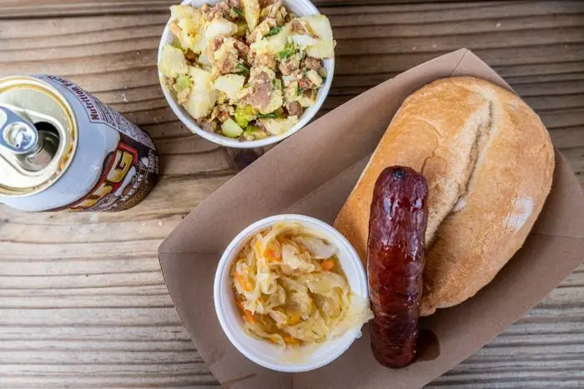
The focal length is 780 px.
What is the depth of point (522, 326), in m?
0.458
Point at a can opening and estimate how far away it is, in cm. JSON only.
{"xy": [42, 147], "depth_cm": 35.6}
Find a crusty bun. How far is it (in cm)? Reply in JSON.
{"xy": [463, 182], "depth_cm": 39.9}
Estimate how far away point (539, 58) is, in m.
0.453
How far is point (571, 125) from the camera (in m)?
0.452
